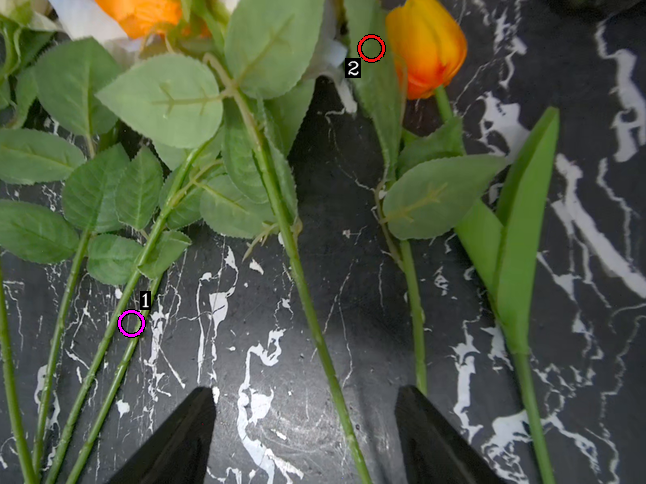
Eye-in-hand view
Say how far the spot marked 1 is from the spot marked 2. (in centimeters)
Estimated: 21.1cm.
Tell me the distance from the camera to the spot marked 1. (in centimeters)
About 18.3cm from the camera.
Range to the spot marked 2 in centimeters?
It's 10.0cm away.
